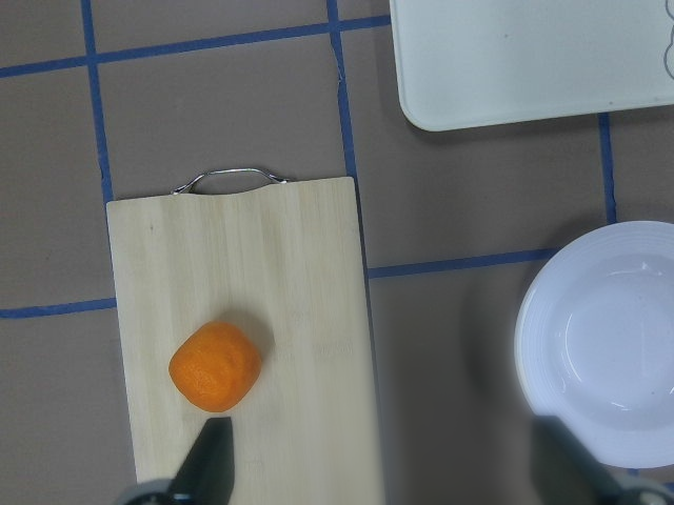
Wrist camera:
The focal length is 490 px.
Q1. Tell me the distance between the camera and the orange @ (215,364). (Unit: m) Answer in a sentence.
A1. The distance from the camera to the orange @ (215,364) is 0.411 metres.

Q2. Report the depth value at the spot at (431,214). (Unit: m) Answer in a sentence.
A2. The spot at (431,214) appears at a camera distance of 0.468 metres.

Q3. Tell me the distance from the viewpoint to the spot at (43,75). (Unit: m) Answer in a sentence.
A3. Measured from the camera, the spot at (43,75) is 0.477 metres away.

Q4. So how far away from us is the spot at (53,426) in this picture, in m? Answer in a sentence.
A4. Looking through the camera, the spot at (53,426) is about 0.490 metres away.

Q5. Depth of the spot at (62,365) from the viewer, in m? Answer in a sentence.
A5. Seen from the camera, the spot at (62,365) lies at a depth of 0.487 metres.

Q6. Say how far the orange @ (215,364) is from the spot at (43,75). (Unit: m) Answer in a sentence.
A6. In the real scene, the orange @ (215,364) and the spot at (43,75) are separated by 0.334 metres, point to point.

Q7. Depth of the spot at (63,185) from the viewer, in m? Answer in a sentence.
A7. Looking through the camera, the spot at (63,185) is about 0.480 metres away.

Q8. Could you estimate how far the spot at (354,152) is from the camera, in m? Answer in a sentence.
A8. The spot at (354,152) appears at a camera distance of 0.468 metres.

